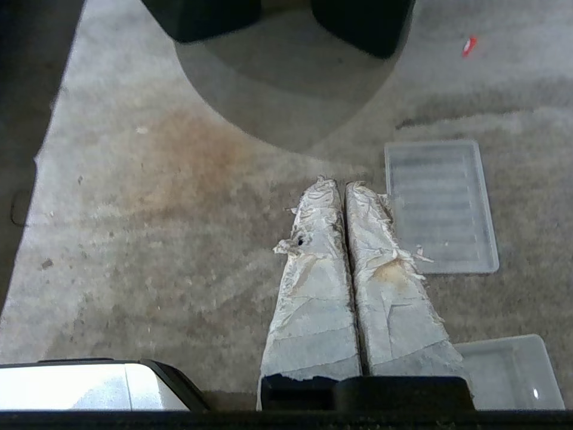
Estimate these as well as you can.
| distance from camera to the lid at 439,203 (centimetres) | 71.1 |
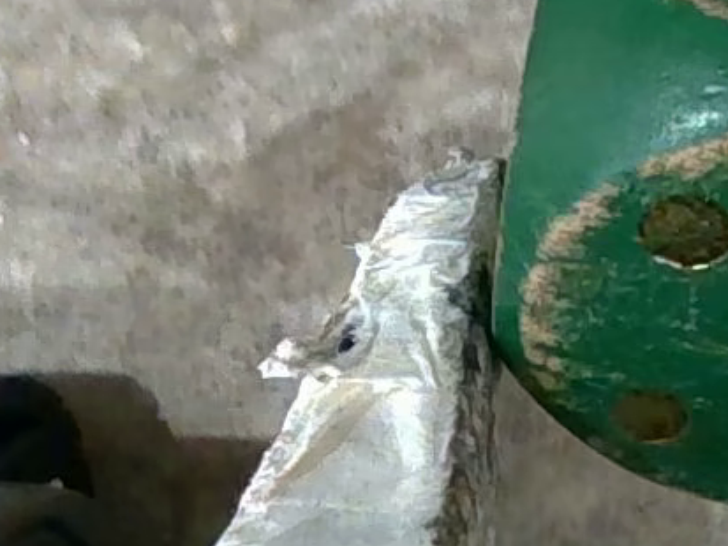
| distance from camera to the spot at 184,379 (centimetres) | 58.9 |
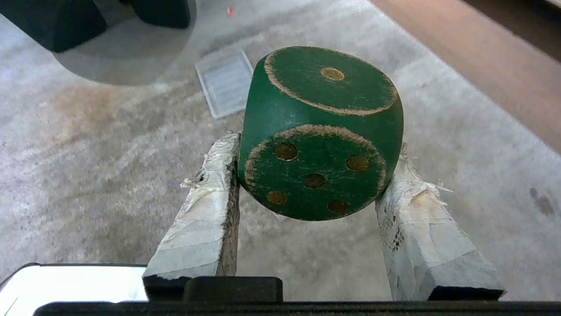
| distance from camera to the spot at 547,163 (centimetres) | 76.6 |
